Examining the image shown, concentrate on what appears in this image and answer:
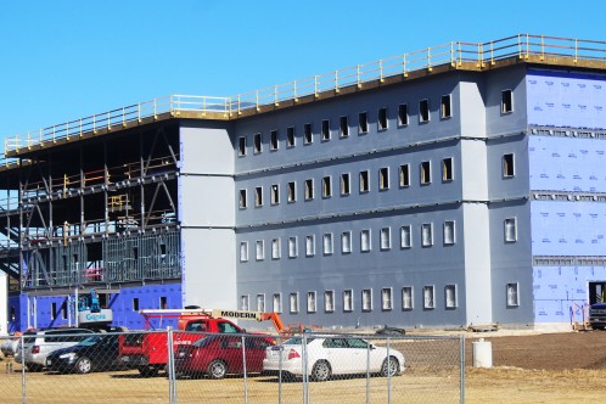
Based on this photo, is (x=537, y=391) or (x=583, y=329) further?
(x=583, y=329)

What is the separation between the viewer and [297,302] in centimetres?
7297

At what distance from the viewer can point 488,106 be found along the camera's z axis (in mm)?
64308

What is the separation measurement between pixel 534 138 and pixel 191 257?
22.9 m

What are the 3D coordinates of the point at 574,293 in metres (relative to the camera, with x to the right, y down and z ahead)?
(13.11, 4.43, 62.19)

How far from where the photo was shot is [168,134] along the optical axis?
77.7 m

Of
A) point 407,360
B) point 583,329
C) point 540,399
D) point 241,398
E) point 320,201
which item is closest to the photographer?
point 241,398

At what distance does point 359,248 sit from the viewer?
2733 inches

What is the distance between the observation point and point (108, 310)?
239 feet

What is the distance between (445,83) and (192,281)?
66.8ft

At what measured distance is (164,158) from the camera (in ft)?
255

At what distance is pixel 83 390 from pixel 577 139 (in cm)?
4864

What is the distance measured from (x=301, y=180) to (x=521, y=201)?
15.6 meters

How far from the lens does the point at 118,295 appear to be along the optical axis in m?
80.2

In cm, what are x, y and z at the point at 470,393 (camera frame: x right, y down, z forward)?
(395, 452, 3051)

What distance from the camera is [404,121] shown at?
66.7m

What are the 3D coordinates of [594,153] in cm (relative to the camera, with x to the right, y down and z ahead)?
(1435, -237, 6343)

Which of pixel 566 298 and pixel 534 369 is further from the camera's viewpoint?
pixel 566 298

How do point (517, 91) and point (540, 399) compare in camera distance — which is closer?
point (540, 399)

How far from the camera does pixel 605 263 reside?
63.1m

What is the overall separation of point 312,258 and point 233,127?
10.7m

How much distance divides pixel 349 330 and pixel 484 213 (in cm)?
969

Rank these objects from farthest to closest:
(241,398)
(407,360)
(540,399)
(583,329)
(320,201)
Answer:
(320,201)
(583,329)
(407,360)
(540,399)
(241,398)
